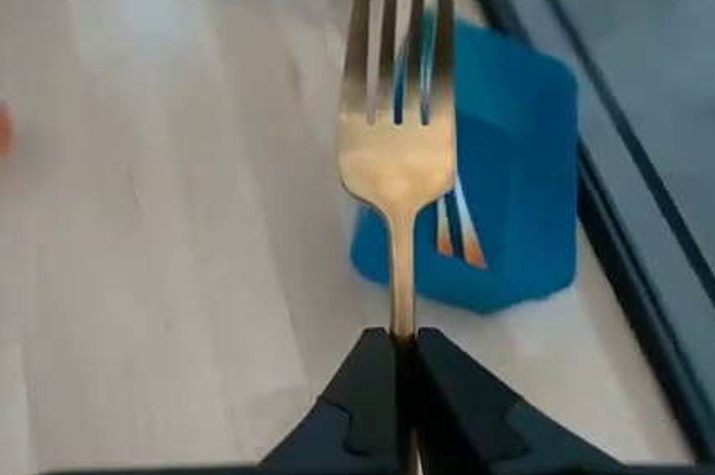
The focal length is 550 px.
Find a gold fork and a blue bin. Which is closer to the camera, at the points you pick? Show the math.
Gold fork: at (395, 154), depth ≈ 11.1 cm
Blue bin: at (515, 85), depth ≈ 40.0 cm
Depths: 11.1 < 40.0
Closer: gold fork
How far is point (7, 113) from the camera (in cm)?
32.3
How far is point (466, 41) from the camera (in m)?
0.38
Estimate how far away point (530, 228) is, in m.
0.38
